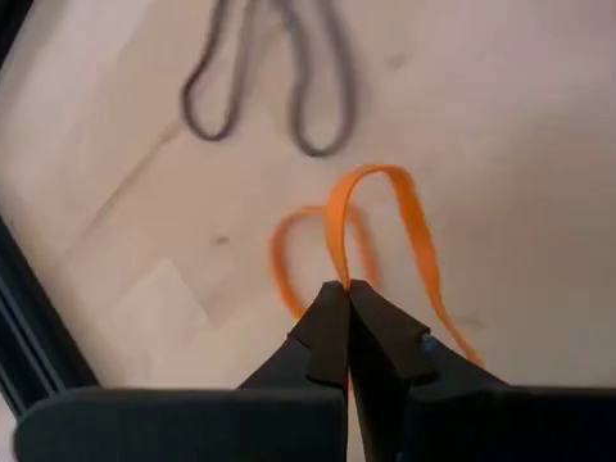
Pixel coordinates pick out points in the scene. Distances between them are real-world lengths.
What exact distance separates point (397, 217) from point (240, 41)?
0.332 feet

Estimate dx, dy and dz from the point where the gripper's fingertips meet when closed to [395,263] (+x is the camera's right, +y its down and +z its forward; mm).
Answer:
(26, -7, 57)

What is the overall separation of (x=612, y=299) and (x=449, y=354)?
0.335ft

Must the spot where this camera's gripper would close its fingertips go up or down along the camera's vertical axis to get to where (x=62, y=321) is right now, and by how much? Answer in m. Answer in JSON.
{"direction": "down", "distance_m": 0.040}

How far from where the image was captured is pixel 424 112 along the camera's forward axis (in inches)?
5.96

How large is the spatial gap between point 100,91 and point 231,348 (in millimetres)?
153

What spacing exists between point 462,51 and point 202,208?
0.132 m

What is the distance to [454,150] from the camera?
0.149 metres

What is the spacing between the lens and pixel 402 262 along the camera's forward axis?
0.540 ft

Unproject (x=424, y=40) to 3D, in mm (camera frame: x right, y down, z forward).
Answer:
(41, -67, 147)

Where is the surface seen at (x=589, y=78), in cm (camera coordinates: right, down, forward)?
(8.7, -4.7, 12.8)

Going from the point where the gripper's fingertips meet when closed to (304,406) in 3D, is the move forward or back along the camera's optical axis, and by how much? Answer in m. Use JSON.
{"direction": "back", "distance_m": 0.075}

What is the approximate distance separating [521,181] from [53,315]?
0.287 meters

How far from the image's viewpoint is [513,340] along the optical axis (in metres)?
0.151

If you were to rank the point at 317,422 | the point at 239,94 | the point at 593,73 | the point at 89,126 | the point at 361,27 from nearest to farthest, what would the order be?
the point at 317,422
the point at 593,73
the point at 361,27
the point at 239,94
the point at 89,126

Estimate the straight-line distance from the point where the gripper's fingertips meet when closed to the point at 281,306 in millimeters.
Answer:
88

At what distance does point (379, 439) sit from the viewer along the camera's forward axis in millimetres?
72

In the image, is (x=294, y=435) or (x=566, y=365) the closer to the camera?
(x=294, y=435)

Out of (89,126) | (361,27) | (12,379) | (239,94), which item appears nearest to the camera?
(361,27)

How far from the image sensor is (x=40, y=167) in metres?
0.256

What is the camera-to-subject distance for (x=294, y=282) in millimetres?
188

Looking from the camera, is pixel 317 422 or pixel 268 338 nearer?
pixel 317 422

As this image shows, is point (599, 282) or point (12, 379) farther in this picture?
point (12, 379)

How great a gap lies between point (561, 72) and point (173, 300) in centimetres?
19.9

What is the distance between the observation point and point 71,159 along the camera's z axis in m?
0.242

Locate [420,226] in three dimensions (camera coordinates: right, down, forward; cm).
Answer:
(4.3, -0.2, 15.9)

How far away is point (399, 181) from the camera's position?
0.160m
